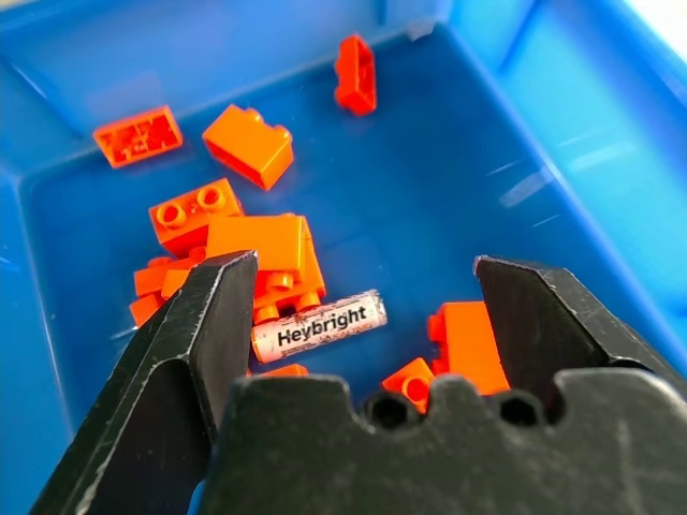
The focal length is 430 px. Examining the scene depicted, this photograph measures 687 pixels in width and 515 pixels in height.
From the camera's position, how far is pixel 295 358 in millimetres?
150

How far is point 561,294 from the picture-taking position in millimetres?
72

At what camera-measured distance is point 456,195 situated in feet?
0.559

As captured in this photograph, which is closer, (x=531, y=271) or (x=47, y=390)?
(x=531, y=271)

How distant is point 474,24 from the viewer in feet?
0.590

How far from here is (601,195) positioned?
15.3 cm

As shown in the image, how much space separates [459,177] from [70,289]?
0.160 m

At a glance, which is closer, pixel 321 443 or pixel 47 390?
pixel 321 443

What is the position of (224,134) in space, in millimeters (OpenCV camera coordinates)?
(-44, -48, 166)

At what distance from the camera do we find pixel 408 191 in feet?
0.565

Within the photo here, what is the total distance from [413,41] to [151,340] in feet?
0.616

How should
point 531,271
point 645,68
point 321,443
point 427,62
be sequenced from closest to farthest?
point 321,443 → point 531,271 → point 645,68 → point 427,62

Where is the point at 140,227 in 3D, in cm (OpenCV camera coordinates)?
(-7.9, -1.2, 17.0)

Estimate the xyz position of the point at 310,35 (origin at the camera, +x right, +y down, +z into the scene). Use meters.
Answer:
(-0.012, -0.095, 0.181)

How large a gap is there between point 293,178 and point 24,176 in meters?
0.115

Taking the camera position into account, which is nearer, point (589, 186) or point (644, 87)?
point (644, 87)

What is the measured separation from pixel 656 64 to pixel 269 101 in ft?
0.463

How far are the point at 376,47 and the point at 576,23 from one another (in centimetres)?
8.9

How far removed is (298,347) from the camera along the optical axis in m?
0.142

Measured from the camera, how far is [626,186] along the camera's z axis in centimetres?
14.2

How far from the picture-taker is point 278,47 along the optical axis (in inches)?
7.07

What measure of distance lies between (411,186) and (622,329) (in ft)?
0.381

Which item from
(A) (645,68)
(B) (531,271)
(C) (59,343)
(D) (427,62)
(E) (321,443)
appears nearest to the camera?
(E) (321,443)
